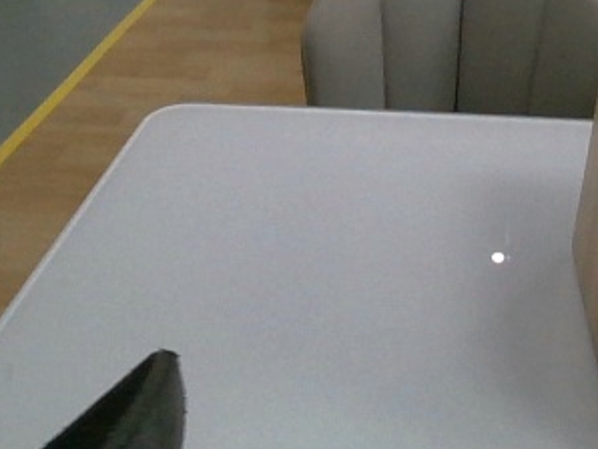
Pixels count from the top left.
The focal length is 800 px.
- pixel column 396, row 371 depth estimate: 60.2 cm
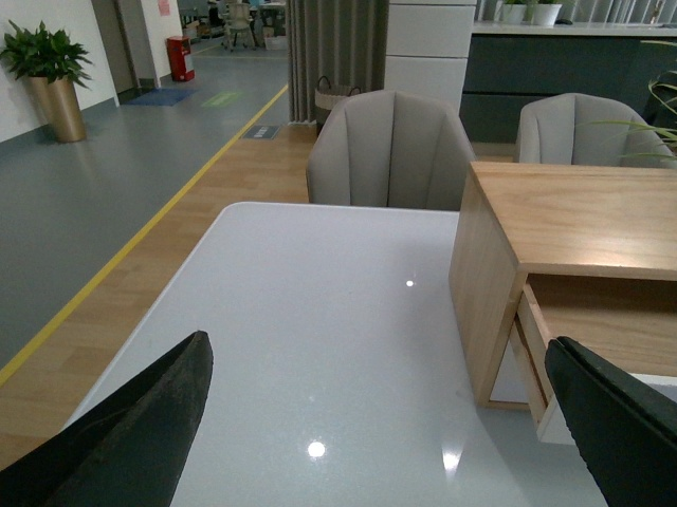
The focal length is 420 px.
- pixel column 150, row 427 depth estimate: 7.4 cm
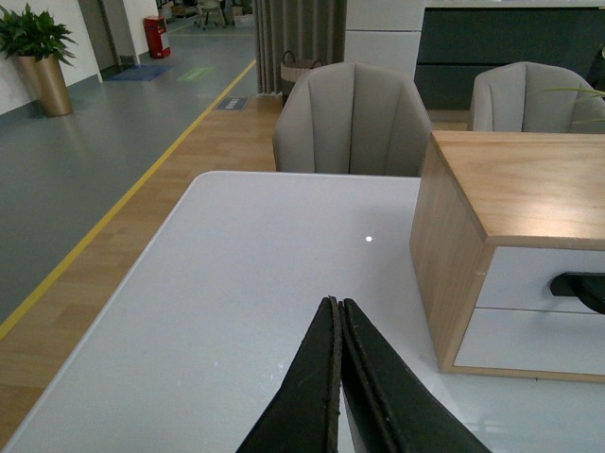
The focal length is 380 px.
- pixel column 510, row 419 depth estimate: 41.0 cm
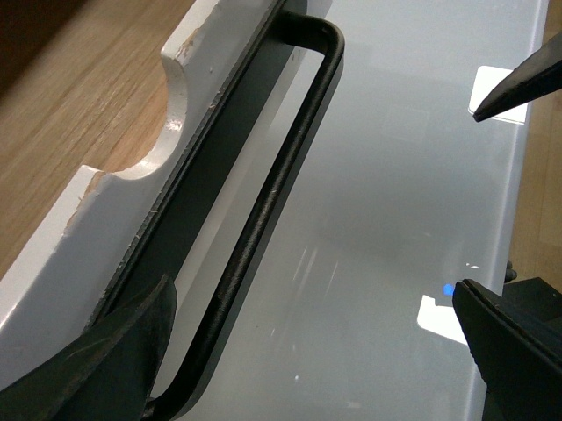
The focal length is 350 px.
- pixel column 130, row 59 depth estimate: 20.3 cm
